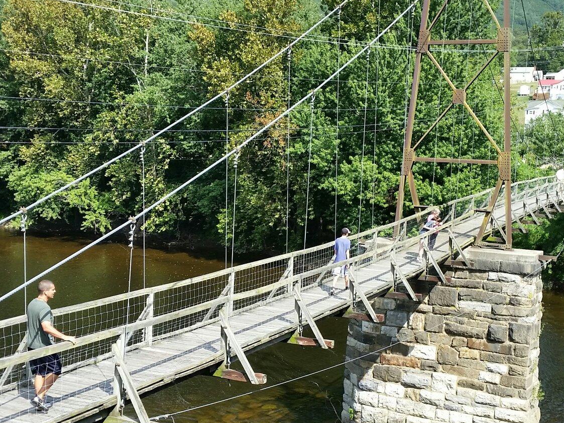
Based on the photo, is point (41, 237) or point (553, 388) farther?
point (41, 237)

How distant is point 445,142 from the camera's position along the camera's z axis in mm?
24849

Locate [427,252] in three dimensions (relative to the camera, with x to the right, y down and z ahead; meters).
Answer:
(2.33, 0.66, 12.39)

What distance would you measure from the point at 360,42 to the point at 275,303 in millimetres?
18011

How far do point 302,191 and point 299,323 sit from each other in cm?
1878

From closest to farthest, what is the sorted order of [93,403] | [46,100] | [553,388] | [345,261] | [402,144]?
[93,403] < [345,261] < [553,388] < [402,144] < [46,100]

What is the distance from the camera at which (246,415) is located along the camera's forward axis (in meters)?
15.5

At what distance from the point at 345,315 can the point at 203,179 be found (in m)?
22.8

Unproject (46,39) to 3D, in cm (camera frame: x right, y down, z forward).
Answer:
(-1121, -817, 3777)

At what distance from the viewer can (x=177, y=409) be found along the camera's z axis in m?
15.8

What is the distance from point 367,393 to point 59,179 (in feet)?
81.5

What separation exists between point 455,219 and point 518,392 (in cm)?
391

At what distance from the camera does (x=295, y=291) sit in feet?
32.8

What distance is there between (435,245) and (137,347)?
6.49 meters

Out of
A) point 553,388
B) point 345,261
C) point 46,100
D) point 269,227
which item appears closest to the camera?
point 345,261

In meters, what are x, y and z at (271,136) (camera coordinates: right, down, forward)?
(-0.36, -2.71, 28.25)

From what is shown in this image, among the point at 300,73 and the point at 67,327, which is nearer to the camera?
the point at 67,327

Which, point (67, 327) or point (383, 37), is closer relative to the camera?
point (67, 327)

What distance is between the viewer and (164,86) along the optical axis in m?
32.9

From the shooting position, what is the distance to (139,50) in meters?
36.2

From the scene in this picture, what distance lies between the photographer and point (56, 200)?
35640mm

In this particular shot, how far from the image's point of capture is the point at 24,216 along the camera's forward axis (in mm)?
8194

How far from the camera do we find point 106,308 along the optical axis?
22.7 m
